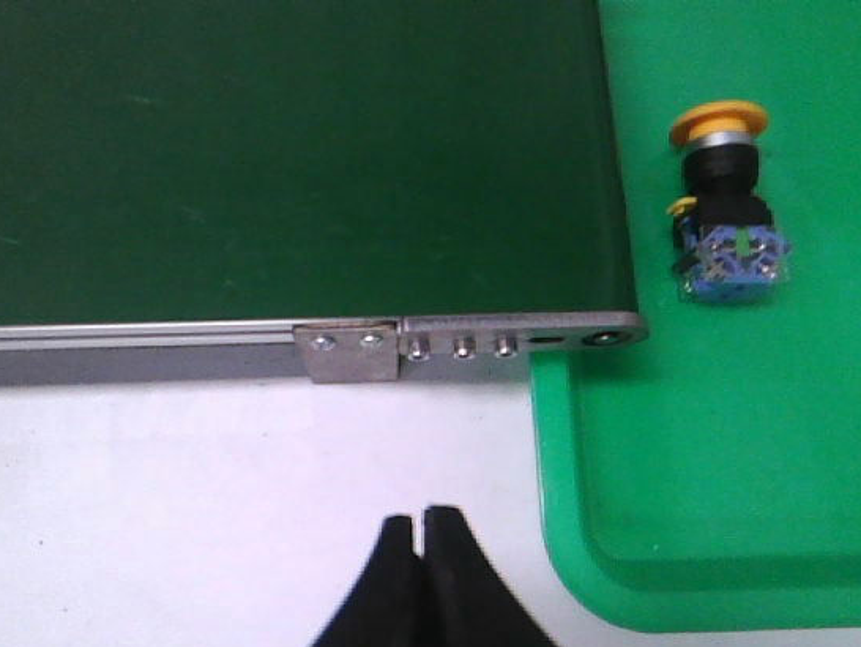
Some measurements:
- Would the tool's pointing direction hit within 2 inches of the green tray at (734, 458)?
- No
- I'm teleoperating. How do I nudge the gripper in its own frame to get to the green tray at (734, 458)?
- Right 4.7 inches / down 2.6 inches / forward 6.4 inches
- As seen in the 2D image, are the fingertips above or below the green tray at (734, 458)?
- Below
